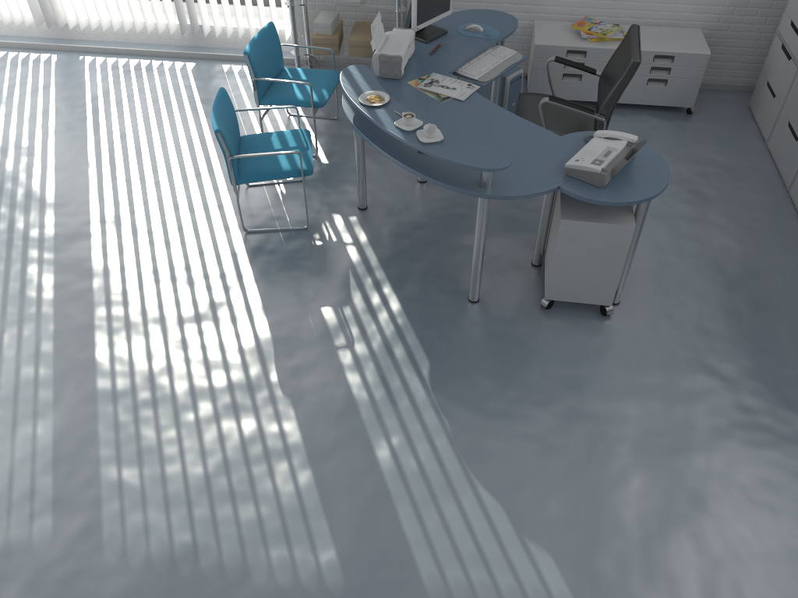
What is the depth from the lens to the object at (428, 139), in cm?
328.3
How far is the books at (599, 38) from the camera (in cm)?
506.7
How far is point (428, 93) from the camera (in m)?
3.932
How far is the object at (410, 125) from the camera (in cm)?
336.3
